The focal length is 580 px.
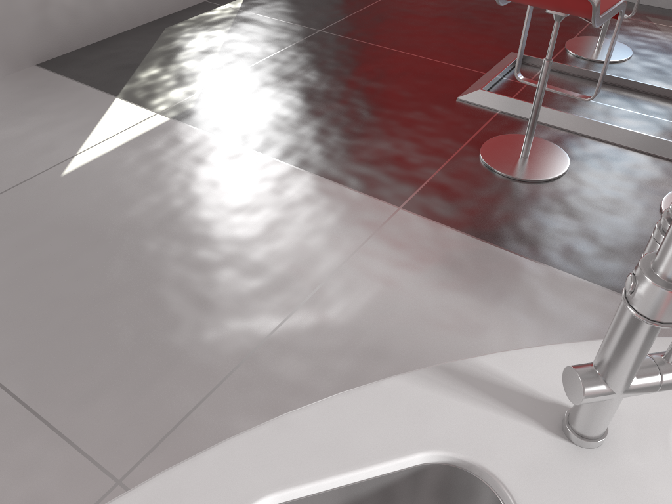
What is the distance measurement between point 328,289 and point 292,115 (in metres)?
1.34

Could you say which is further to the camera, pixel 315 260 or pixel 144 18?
pixel 144 18

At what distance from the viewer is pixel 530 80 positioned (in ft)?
9.09

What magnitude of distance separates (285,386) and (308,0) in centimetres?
365

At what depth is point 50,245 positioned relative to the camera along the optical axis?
230 centimetres

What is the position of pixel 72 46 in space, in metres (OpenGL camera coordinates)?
(-1.71, 1.33, -3.77)

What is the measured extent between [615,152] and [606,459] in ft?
8.31

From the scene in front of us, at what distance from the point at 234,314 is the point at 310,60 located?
7.18 ft

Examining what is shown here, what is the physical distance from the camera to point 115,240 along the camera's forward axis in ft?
7.62

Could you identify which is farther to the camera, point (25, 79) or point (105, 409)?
point (25, 79)

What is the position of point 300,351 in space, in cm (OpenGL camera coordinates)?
(-11, -32, -190)

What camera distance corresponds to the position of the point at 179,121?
3.07 meters

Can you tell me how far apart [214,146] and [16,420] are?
1.59 m

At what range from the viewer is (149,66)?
11.8 ft

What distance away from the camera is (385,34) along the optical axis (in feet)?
13.2

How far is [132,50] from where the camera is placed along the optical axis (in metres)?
3.80

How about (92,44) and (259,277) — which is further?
(92,44)

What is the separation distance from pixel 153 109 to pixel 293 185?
108cm

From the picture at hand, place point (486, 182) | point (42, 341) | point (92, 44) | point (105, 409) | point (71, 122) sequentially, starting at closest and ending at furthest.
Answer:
point (105, 409), point (42, 341), point (486, 182), point (71, 122), point (92, 44)

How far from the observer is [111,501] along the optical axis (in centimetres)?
62

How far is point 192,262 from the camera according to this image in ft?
7.30

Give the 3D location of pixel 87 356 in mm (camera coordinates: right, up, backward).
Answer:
(-803, -336, -1880)

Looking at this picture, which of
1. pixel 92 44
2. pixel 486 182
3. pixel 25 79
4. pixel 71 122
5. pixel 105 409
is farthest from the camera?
pixel 92 44
